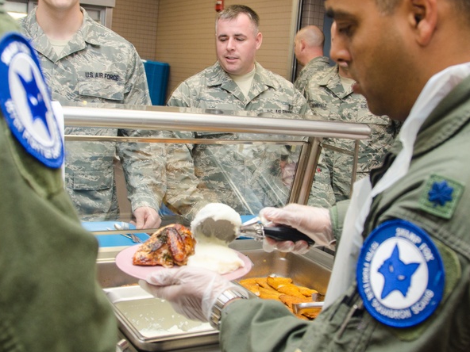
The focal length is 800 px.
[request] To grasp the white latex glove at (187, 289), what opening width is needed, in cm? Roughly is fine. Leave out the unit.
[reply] 9
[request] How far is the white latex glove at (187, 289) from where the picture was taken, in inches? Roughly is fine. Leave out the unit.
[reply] 60
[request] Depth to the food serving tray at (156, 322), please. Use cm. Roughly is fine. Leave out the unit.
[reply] 172
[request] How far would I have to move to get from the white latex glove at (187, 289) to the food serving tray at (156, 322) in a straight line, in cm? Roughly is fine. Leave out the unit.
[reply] 24
